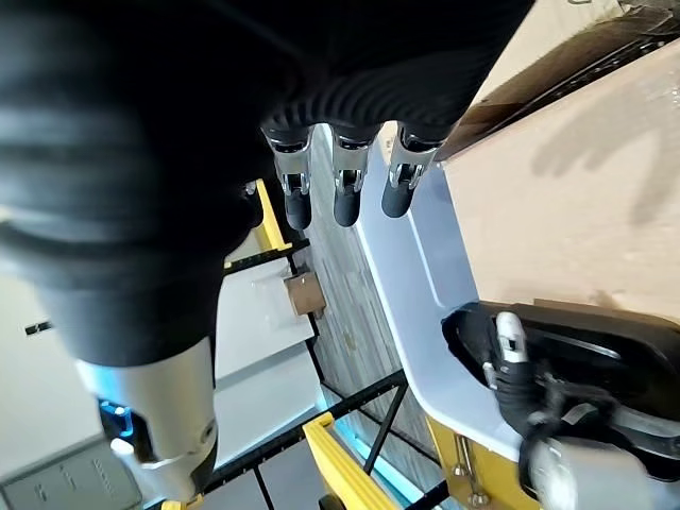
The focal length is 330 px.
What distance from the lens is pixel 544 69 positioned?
19.7 cm

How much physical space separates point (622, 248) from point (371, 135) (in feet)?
0.626

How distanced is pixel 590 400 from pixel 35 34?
0.929 feet

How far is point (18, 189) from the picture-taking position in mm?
46

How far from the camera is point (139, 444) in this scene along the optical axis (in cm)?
7.1

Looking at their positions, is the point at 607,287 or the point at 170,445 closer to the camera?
the point at 170,445

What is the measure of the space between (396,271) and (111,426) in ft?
0.968

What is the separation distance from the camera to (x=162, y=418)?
2.74 inches

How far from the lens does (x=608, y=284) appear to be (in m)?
0.218

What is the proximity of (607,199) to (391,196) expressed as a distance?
5.91 inches

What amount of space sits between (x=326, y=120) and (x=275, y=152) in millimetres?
61

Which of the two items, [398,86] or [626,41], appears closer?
[398,86]

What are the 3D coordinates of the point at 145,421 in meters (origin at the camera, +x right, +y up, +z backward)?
(-0.036, -0.031, -0.069)

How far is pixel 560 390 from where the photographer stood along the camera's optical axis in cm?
21.7

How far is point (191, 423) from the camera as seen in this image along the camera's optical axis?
74 millimetres

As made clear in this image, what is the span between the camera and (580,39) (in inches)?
6.82

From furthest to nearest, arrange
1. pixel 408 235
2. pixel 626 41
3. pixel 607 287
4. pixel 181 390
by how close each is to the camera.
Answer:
pixel 408 235, pixel 607 287, pixel 626 41, pixel 181 390

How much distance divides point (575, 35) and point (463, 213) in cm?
14.3

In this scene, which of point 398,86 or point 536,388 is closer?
point 398,86

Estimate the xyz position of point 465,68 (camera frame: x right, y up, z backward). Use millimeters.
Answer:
(29, 41, -68)

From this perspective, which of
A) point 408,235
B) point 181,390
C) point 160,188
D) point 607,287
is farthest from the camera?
point 408,235

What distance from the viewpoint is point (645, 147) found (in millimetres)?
182

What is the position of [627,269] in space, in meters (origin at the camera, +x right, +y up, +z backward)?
(0.188, 0.001, -0.207)
